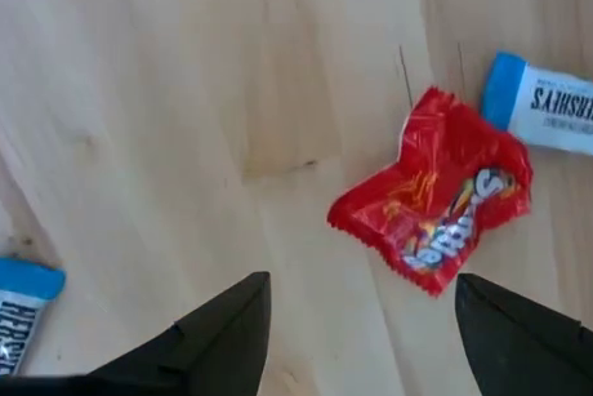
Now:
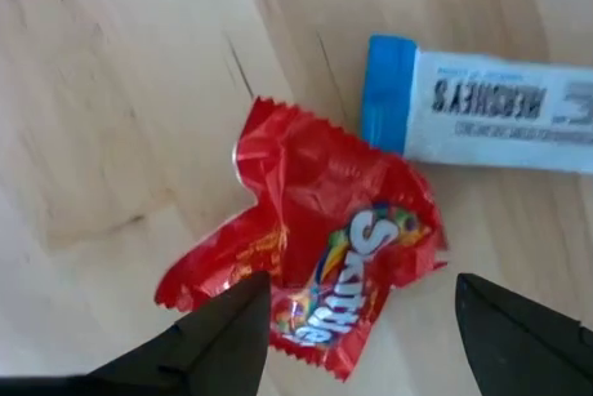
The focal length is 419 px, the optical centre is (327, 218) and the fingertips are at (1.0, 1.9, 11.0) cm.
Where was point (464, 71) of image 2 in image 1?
[554, 83]
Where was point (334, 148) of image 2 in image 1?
[473, 125]
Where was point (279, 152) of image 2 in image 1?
[437, 124]
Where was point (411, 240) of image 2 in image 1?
[507, 193]
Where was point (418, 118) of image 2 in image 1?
[520, 111]
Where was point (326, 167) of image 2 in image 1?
[466, 136]
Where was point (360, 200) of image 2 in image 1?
[484, 161]
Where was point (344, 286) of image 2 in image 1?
[464, 218]
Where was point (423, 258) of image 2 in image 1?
[513, 207]
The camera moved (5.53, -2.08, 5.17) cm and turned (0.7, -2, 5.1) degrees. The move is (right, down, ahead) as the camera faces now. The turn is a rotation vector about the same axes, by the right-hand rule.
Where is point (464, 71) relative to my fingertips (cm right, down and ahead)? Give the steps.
Match in image 1: (554, 83)
Lens distortion: small
Without the rotation = (554, 83) rotated by (-0.7, 2, -5.1) degrees = (559, 66)
Parallax in x = 559 - 464 = 95 px
Pixels from centre = 559 - 327 = 232 px
Depth = (focal length · move right - pixels from centre · move ahead) / parallax = (419 · 5.53 - 232 · 5.17) / 95 = (2317.07 - 1199.44) / 95 = 1117.63 / 95 = 11.8 cm
Right of the camera = (x - centre x) · depth / focal length = (464 - 327) · 11.8 / 419 = 3.9 cm
Down from the camera = (y - centre y) · depth / focal length = (71 - 218) · 11.8 / 419 = -4.1 cm
Offset = (right, down, depth) - fingertips = (3.9, -4.1, 11.8) - (1.0, 1.9, 11.0) = (2.9, -6.0, 0.8) cm
Between the fingers? no
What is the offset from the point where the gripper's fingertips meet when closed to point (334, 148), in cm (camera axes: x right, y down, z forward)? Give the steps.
Match in image 1: (473, 125)
Lens distortion: small
Without the rotation = (473, 125) rotated by (-0.7, 2, -5.1) degrees = (480, 116)
Parallax in x = 480 - 334 = 146 px
Pixels from centre = 480 - 327 = 153 px
Depth = (focal length · move right - pixels from centre · move ahead) / parallax = (419 · 5.53 - 153 · 5.17) / 146 = (2317.07 - 791.01) / 146 = 1526.06 / 146 = 10.5 cm
Right of the camera = (x - centre x) · depth / focal length = (334 - 327) · 10.5 / 419 = 0.2 cm
Down from the camera = (y - centre y) · depth / focal length = (148 - 218) · 10.5 / 419 = -1.8 cm
Offset = (right, down, depth) - fingertips = (0.2, -1.8, 10.5) - (1.0, 1.9, 11.0) = (-0.8, -3.7, -0.5) cm
Between the fingers? no
